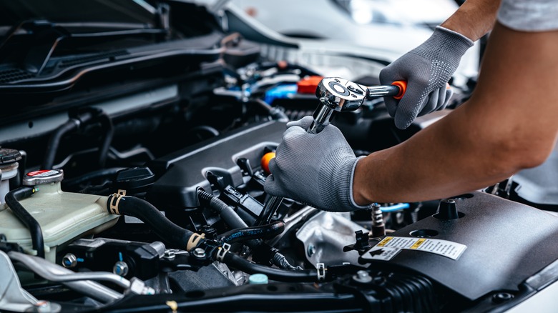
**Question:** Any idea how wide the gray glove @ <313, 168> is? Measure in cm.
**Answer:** ~12 centimetres

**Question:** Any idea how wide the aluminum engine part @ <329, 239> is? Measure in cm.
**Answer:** ~10 centimetres

